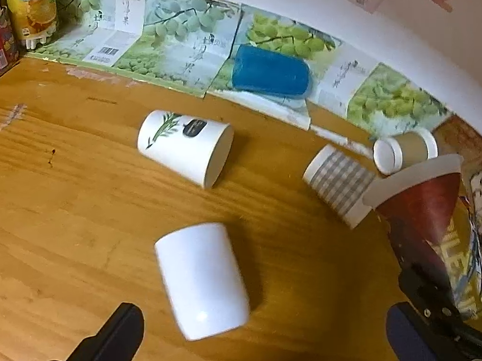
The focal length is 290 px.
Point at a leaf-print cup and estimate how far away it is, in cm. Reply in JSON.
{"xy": [191, 146], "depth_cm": 25.7}
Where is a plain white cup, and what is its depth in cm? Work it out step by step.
Pixel: (207, 294)
Opposite edges: (185, 227), (219, 333)
Span in pixels = sqrt((219 - 185)^2 + (333 - 227)^2) = 111 px
True span: about 8.9 cm
Distance = focal length * true span / span in pixels = 290 * 8.9 / 111 = 23.3 cm
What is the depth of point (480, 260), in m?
0.160
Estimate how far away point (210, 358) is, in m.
0.249
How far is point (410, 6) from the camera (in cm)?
26.1
